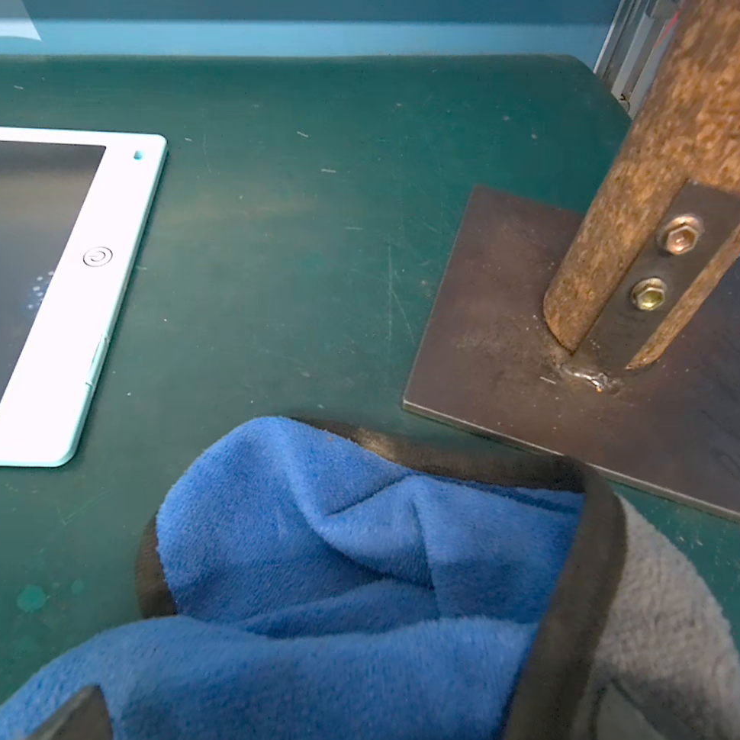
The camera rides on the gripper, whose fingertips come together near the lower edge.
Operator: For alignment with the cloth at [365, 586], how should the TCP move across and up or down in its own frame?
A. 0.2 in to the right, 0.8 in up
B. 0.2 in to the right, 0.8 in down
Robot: B
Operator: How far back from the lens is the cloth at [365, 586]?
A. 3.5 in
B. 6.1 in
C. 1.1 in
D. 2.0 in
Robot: B
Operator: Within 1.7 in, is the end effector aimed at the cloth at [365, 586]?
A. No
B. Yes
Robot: B
